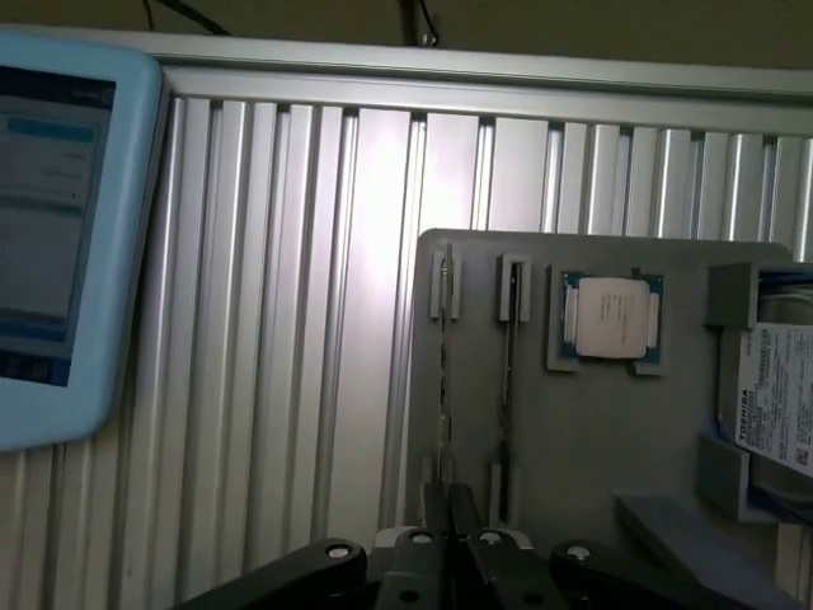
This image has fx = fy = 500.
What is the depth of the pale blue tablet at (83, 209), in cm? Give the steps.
Physical size ≈ 20.8 cm
Edges: (83, 43), (83, 436)
Size in the image = 436 - 43 = 393 px
Depth = focal length × physical size / size in the image = 500 × 20.8 / 393 = 26.5 cm
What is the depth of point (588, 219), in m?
0.286
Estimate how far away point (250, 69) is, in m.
0.294
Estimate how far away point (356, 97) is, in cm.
29.0
